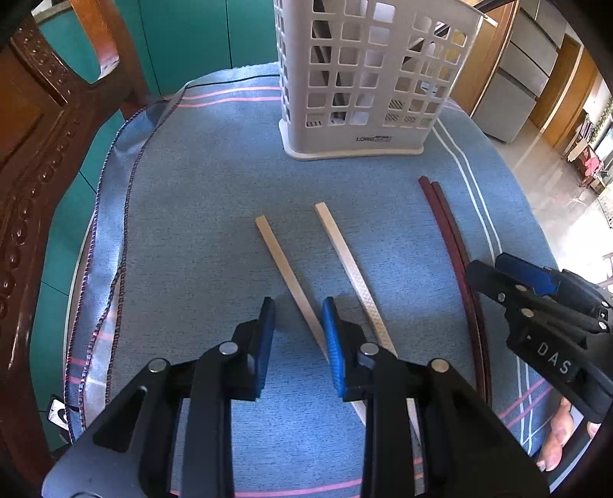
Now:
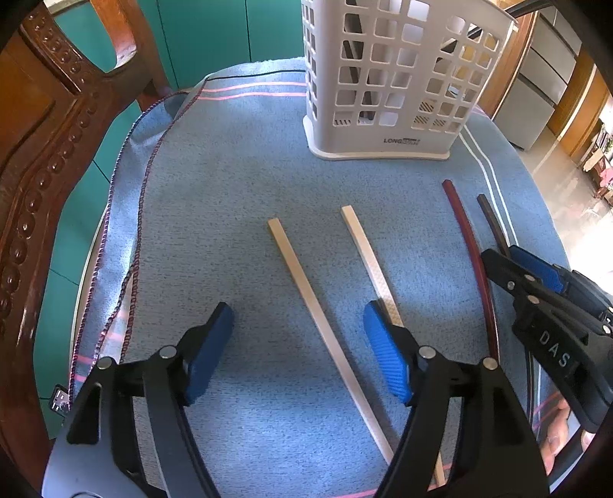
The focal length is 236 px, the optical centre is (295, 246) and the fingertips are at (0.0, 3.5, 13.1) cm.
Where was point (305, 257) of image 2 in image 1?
[282, 253]
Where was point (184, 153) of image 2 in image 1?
[165, 158]
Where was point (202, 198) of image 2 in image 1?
[183, 200]
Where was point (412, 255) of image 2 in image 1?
[385, 246]
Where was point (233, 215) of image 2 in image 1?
[212, 216]
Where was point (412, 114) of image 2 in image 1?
[382, 112]
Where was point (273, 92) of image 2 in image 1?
[250, 97]
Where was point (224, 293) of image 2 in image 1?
[205, 288]
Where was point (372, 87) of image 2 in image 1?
[341, 89]
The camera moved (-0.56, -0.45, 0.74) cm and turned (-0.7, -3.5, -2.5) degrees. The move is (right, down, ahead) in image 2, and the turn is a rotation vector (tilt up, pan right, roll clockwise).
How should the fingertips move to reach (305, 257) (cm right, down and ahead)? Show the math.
Match in image 1: (282, 253)
Lens distortion: small
Corrected for the turn = (282, 253) rotated by (0.7, 3.5, 2.5) degrees = (296, 250)
Parallax in x = 296 - 305 = -9 px, too small to triangulate
Estimated depth ≈ 13.3 cm
Right of the camera = (x - centre x) · depth / focal length = (305 - 295) · 13.3 / 236 = 0.6 cm
Down from the camera = (y - centre y) · depth / focal length = (257 - 246) · 13.3 / 236 = 0.6 cm
Offset = (right, down, depth) - fingertips = (0.6, 0.6, 13.3) - (0.0, 3.5, 13.1) = (0.6, -2.9, 0.2) cm
Between the fingers? no
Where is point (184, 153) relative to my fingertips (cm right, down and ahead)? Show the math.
Match in image 1: (165, 158)
Lens distortion: too large to triangulate
Estimated depth ≈ 15.7 cm
Right of the camera ≈ -8.6 cm
Down from the camera ≈ -7.2 cm
Offset = (right, down, depth) - fingertips = (-8.6, -7.2, 15.7) - (0.0, 3.5, 13.1) = (-8.6, -10.7, 2.6) cm
Between the fingers? no
